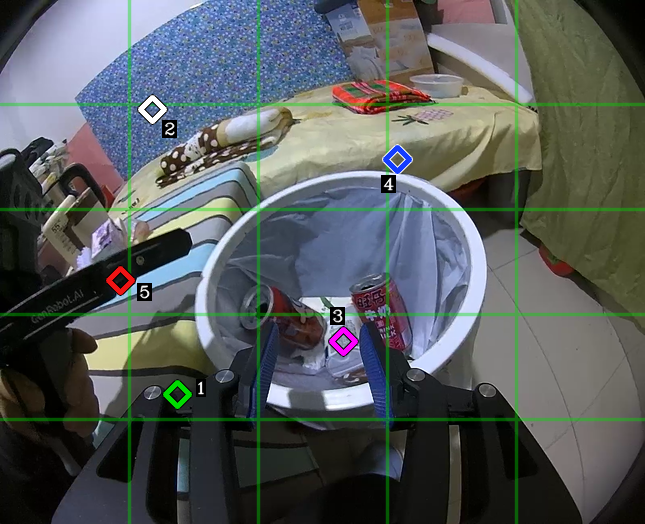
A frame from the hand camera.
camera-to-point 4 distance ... 52cm
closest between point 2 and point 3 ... Point 3
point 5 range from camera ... 10cm
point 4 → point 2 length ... 145cm
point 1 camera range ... 7cm
